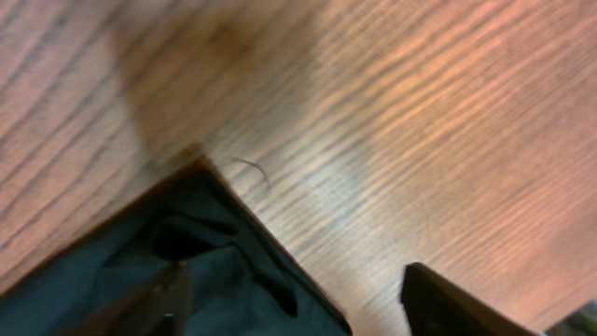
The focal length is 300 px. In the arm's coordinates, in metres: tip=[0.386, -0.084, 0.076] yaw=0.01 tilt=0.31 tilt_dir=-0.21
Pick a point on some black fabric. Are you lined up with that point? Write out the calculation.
Black fabric: at (257, 297)
Going straight down, the gripper lands at: (252, 164)
Gap right in the image ≈ -0.005 m
Gap up in the image ≈ -0.093 m
Image right, in the arm's axes = (cos(yaw), sin(yaw)) = (cos(0.01), sin(0.01)) = (1.000, 0.010)
Image up, in the arm's axes = (-sin(yaw), cos(yaw)) = (-0.010, 1.000)
Move = gap right · image right + gap up · image up = -0.005 · (1.000, 0.010) + (-0.093) · (-0.010, 1.000) = (-0.004, -0.093) m
New position = tip + move = (0.386, -0.084) + (-0.004, -0.093) = (0.382, -0.177) m
Length of the move = √((-0.004)² + (-0.093)²) = 0.093 m
Lined up (within 0.02 m)? 0.093 ≥ 0.02, so no
